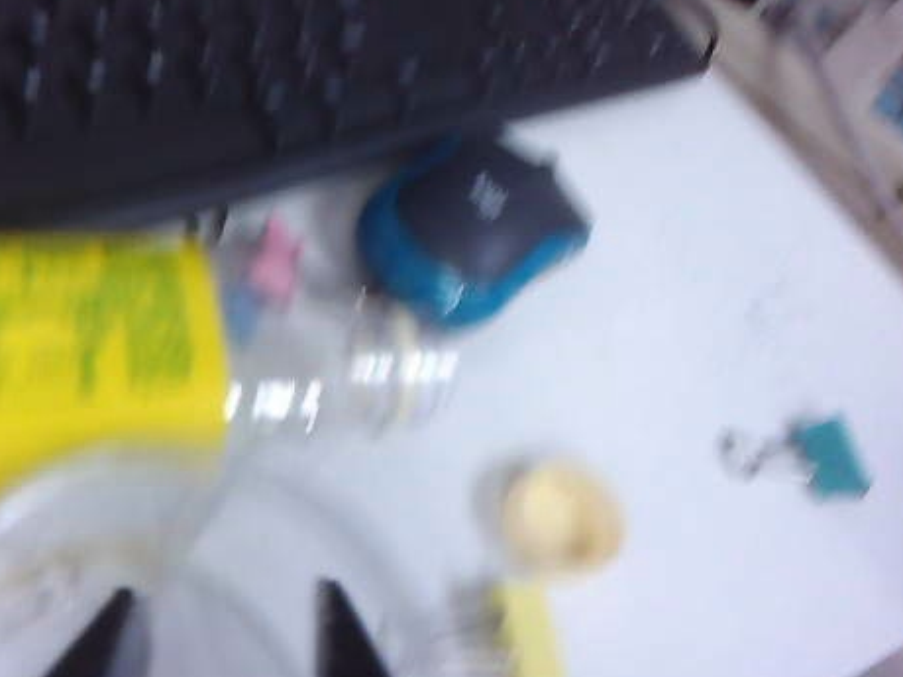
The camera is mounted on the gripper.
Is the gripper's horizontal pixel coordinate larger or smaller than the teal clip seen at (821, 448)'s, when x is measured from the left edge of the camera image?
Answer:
Smaller.
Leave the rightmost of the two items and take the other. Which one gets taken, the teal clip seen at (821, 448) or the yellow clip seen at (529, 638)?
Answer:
The yellow clip.
